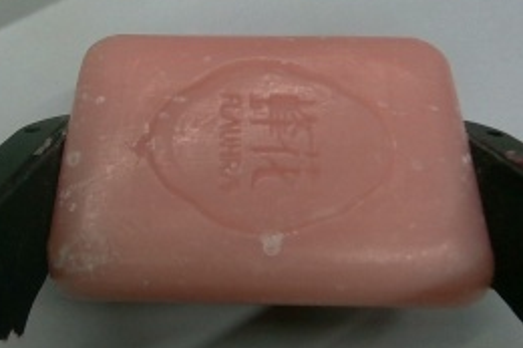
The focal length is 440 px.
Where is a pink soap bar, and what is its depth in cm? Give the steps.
Position in the image: (268, 169)
Endpoints: (63, 170), (473, 170)
Span in the image = 473 − 63 = 410 px
Real span ≈ 7.1 cm
Depth = focal length × real span ÷ span in the image = 440 × 7.1 ÷ 410 = 7.6 cm
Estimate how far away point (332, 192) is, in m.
0.071
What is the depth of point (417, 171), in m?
0.073
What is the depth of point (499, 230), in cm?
7.3
